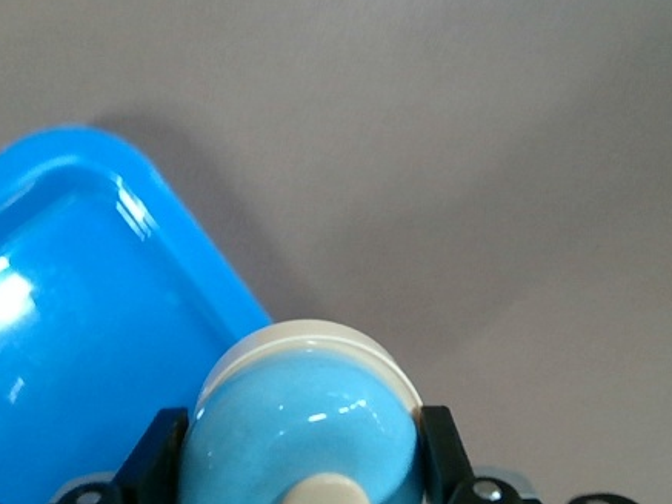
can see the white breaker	no
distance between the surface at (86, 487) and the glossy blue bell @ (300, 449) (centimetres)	4
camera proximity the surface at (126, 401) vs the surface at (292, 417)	surface at (292, 417)
